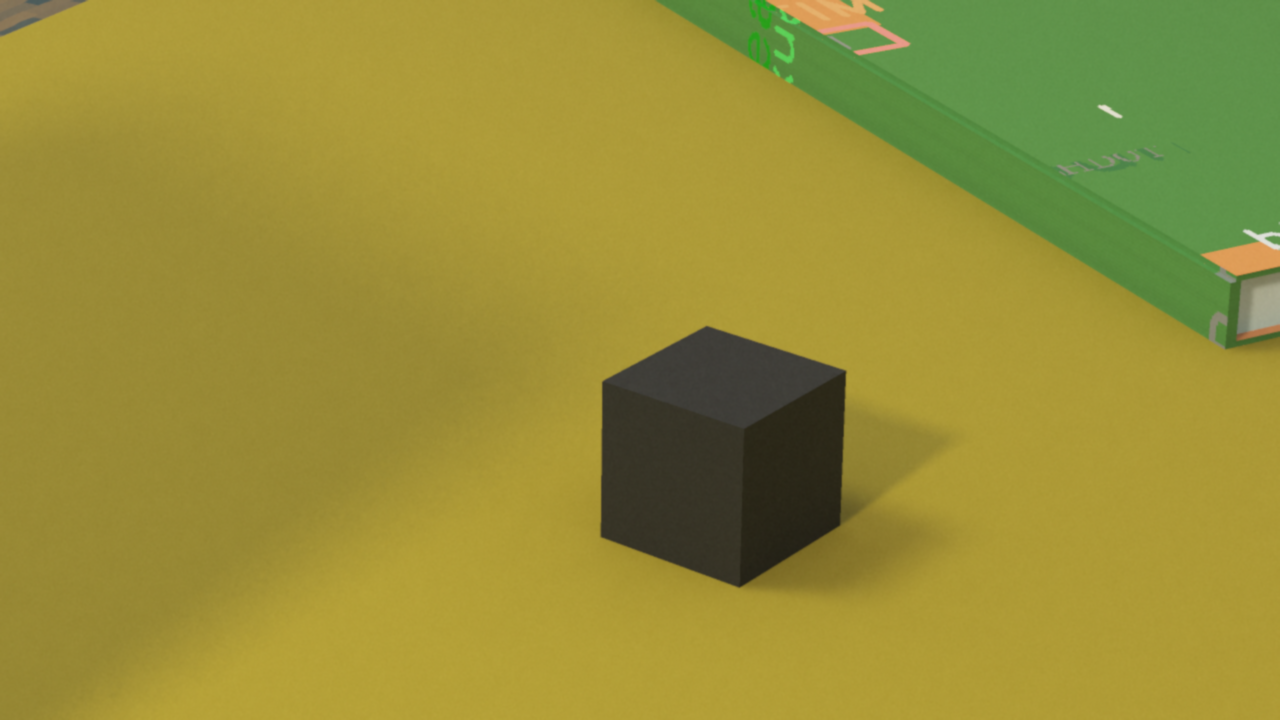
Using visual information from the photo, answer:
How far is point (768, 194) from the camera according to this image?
0.63 m

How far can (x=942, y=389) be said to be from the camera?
1.847 ft

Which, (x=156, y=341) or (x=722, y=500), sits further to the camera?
(x=156, y=341)

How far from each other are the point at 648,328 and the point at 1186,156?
0.318ft

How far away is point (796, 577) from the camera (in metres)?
0.51

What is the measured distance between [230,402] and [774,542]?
9.1 centimetres

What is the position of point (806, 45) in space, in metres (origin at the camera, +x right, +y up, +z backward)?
(0.029, 0.055, -0.671)

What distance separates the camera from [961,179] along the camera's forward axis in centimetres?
63.4

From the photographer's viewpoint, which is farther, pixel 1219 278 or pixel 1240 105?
pixel 1240 105

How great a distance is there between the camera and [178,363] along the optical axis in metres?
0.57

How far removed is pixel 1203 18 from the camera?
67.7 cm

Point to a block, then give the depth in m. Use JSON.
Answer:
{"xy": [722, 454], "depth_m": 0.500}

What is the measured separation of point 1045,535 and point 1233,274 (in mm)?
72

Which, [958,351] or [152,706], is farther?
[958,351]

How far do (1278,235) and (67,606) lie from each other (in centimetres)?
19.9

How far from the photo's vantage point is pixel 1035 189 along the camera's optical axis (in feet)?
2.02

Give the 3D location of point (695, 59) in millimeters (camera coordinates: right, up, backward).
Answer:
(10, 54, -689)

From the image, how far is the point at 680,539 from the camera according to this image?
1.672 ft
